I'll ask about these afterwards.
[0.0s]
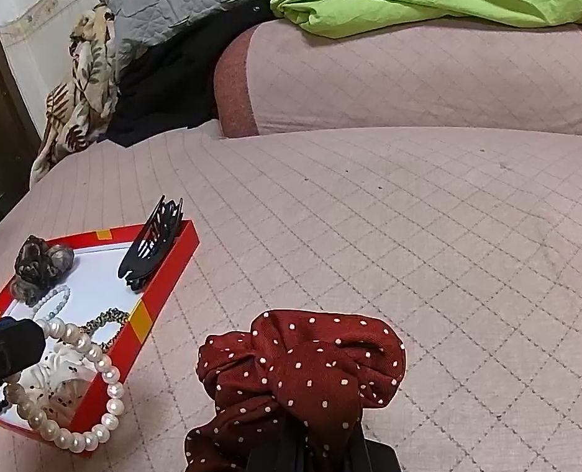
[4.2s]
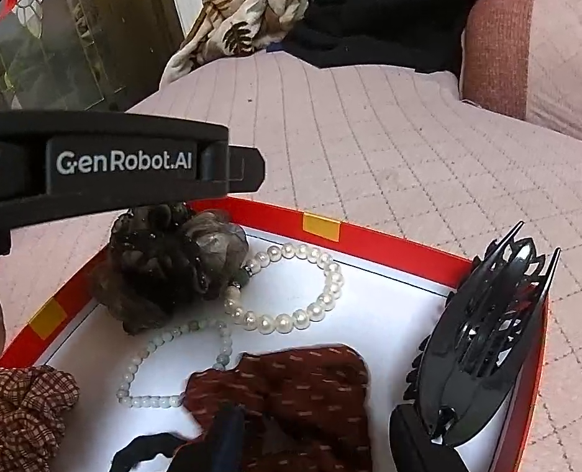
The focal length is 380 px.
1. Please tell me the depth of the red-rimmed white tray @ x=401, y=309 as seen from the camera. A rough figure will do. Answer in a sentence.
From the viewpoint of this photo, the red-rimmed white tray @ x=401, y=309 is 19 cm away.
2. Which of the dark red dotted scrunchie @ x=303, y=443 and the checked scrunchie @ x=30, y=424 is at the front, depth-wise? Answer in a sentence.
Comparing how far the dark red dotted scrunchie @ x=303, y=443 and the checked scrunchie @ x=30, y=424 are from the camera, the nearer is the dark red dotted scrunchie.
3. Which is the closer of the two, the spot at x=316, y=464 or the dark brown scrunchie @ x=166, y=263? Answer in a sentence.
From the camera's viewpoint, the closer of the spot at x=316, y=464 and the dark brown scrunchie @ x=166, y=263 is the spot at x=316, y=464.
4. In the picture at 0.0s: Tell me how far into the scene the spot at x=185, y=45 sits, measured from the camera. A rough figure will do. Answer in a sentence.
The range from the camera to the spot at x=185, y=45 is 74 cm.
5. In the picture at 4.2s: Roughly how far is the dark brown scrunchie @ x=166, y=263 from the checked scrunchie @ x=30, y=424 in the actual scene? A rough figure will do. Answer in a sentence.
The 3D distance between the dark brown scrunchie @ x=166, y=263 and the checked scrunchie @ x=30, y=424 comes to 11 cm.
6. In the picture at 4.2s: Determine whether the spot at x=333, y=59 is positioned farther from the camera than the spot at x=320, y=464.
Yes
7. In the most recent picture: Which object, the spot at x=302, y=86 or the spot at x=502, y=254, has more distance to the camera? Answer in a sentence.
Comparing how far the spot at x=302, y=86 and the spot at x=502, y=254 are from the camera, the farther is the spot at x=302, y=86.
